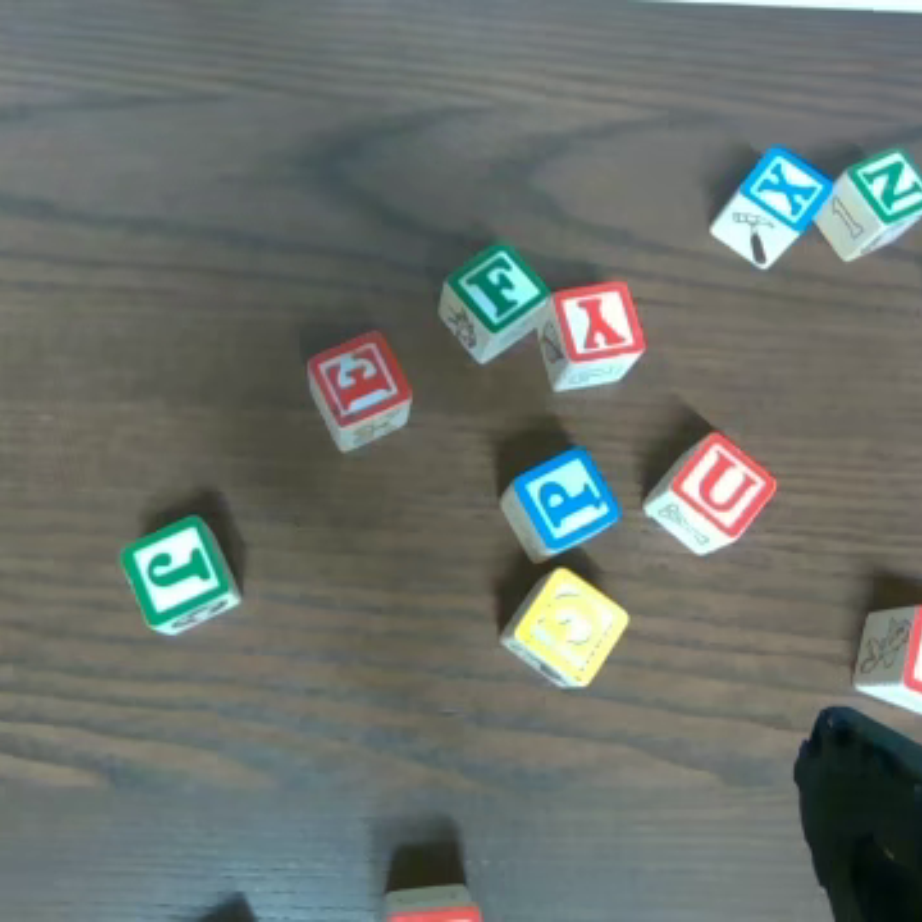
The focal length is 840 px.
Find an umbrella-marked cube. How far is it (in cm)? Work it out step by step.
Position in the image: (772, 208)
Endpoints: (741, 185), (802, 231)
Size in the image = sqrt((802 - 741)**2 + (231 - 185)**2) = 76 px
Actual size ~ 3.0 cm
Depth = focal length * actual size / size in the image = 840 * 3.0 / 76 = 33.2 cm
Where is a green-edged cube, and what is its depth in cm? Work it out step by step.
Position in the image: (493, 303)
Endpoints: (455, 331), (531, 270)
Size in the image = sqrt((531 - 455)**2 + (331 - 270)**2) = 97 px
Actual size ~ 3.7 cm
Depth = focal length * actual size / size in the image = 840 * 3.7 / 97 = 32.0 cm
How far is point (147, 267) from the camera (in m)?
0.344
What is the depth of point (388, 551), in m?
0.317
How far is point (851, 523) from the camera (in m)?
0.328
